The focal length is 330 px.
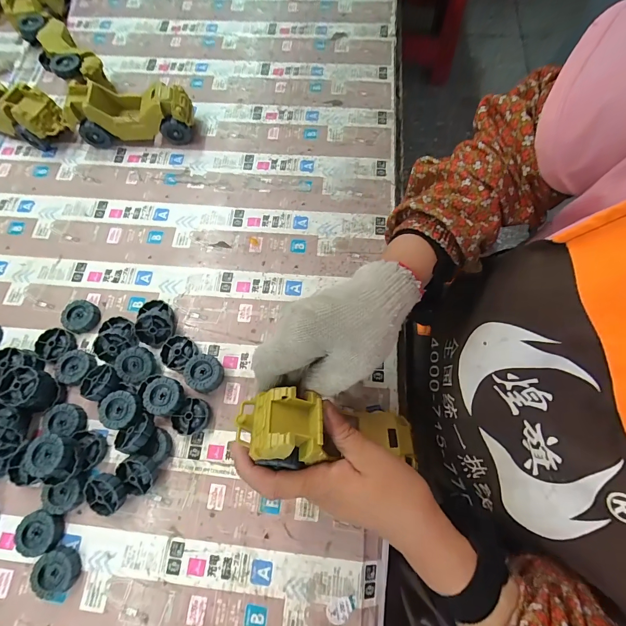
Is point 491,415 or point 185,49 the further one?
point 185,49

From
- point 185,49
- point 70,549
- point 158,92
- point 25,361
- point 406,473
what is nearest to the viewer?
point 406,473

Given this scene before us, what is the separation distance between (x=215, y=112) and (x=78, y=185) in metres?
0.22

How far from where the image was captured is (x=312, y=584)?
0.31 m

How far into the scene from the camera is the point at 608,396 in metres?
0.21

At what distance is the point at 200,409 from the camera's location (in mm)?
354

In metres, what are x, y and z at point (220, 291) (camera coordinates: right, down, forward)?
(-0.115, -0.027, 0.412)

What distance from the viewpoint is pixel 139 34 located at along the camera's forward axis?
572 mm

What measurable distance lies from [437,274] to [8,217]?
0.56 meters

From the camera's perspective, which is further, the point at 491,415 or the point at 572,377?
the point at 491,415

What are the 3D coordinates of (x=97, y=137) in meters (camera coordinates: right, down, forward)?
(-0.303, -0.247, 0.467)

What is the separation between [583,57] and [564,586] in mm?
393

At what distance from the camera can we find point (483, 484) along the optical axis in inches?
12.19

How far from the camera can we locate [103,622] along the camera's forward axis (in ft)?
1.00

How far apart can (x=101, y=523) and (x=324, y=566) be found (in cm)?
22.3

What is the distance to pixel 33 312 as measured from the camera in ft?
1.32

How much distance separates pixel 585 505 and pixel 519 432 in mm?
65

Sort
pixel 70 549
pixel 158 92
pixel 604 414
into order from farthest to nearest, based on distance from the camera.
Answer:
pixel 158 92 > pixel 70 549 > pixel 604 414

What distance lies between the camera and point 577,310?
21.9 centimetres

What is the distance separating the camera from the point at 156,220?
44.7cm

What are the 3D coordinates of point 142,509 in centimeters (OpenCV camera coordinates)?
(-17.1, 19.7, 33.3)

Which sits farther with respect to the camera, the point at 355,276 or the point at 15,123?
the point at 15,123

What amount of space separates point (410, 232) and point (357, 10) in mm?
445
